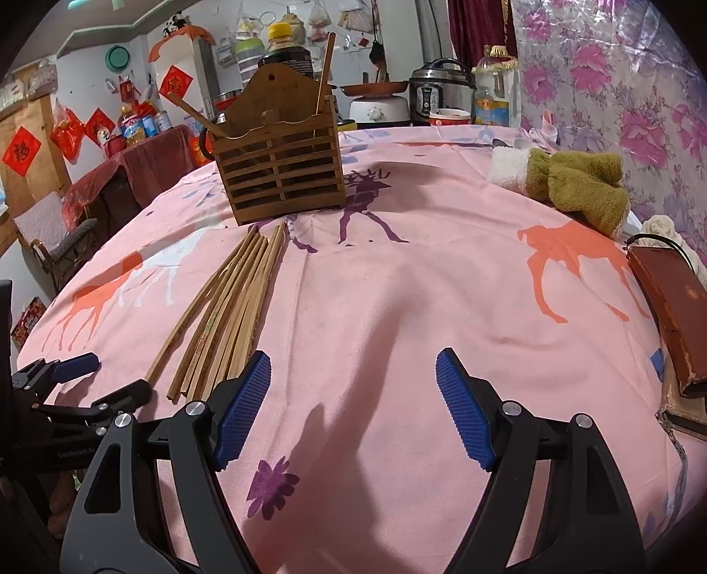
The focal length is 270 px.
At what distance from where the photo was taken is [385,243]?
241mm

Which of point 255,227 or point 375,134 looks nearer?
point 255,227

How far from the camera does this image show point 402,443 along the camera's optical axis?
11.2cm

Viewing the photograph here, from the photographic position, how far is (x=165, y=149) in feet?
4.803

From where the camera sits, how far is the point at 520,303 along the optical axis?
0.164m

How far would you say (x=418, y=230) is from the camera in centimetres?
24.8

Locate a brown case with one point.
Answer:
(672, 309)

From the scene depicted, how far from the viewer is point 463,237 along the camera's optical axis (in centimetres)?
22.8

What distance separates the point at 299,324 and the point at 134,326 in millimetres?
179

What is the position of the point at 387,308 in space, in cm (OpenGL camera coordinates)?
(2.2, -1.7, -17.5)

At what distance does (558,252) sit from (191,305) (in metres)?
0.328

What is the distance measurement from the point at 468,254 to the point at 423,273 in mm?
46

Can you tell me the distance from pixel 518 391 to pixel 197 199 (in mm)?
565

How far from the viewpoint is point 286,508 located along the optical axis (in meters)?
0.084

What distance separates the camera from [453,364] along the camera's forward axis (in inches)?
3.89

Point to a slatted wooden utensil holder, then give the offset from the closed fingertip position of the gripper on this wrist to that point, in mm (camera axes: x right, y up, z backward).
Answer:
[279,172], offset (-86, 162, -155)

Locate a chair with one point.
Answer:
(57, 237)

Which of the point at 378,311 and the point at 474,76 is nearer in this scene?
the point at 378,311

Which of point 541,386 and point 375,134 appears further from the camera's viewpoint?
point 375,134

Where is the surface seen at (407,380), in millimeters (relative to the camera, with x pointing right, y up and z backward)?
(29, -53, -138)
